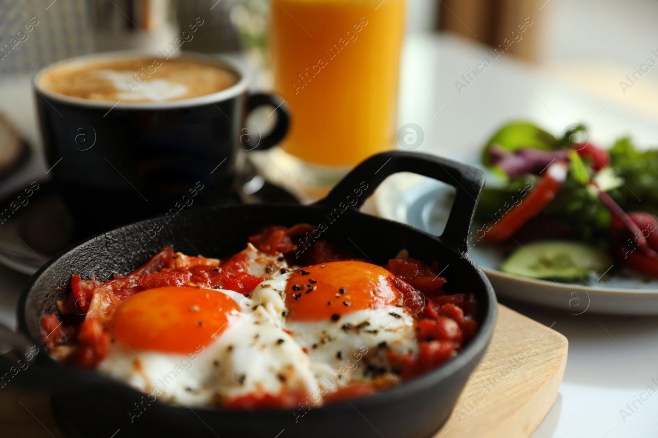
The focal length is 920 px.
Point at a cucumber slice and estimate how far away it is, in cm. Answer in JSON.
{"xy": [557, 261], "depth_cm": 43.0}
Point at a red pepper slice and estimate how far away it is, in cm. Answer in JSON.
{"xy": [529, 203], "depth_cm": 44.7}
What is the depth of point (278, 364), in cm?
29.3
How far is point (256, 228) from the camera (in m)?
0.37
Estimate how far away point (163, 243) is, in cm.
35.4
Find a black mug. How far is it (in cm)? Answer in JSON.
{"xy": [149, 147], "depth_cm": 40.0}
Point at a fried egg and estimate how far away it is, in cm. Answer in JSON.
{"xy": [263, 336], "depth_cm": 30.3}
